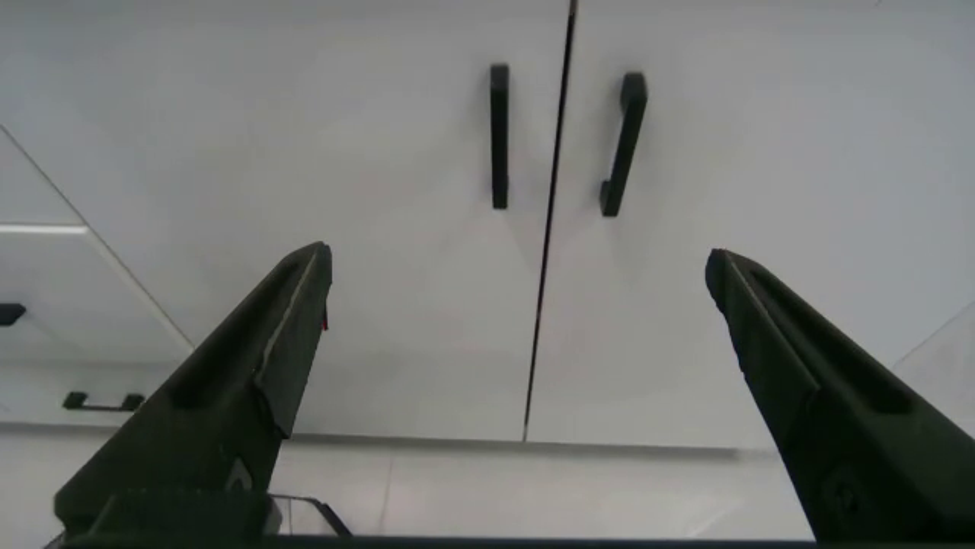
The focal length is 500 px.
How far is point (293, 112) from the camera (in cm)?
33.7
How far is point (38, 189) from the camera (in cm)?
40.8
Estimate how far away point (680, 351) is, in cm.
50.0
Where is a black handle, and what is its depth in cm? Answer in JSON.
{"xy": [634, 84], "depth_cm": 30.1}
